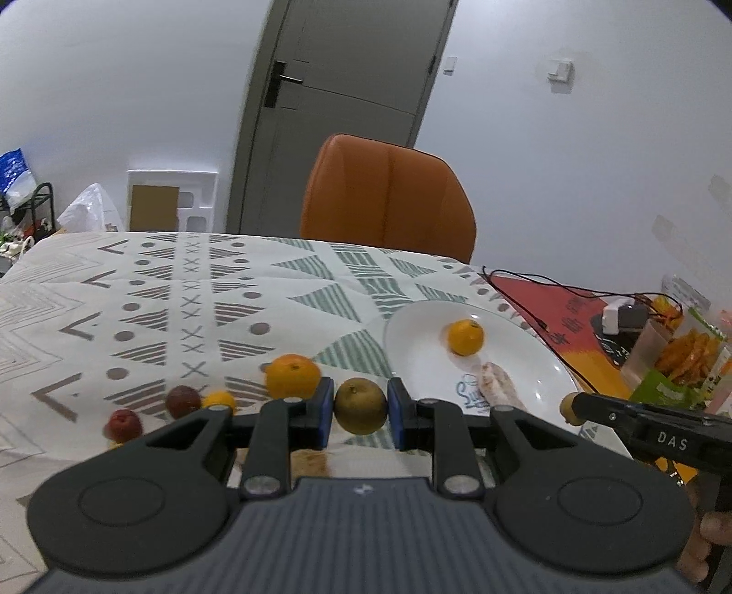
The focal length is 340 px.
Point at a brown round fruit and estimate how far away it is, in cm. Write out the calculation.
Location: (360, 394)
Edges: (360, 377), (360, 435)
Size in the image = 435 - 377 = 58 px
True size: about 2.4 cm
Distance = focal length * true size / size in the image = 340 * 2.4 / 58 = 14.1 cm
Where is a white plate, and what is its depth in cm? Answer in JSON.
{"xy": [411, 320], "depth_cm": 32.9}
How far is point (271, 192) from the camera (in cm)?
156.3
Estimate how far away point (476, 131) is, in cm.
122.1
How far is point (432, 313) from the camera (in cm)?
35.0
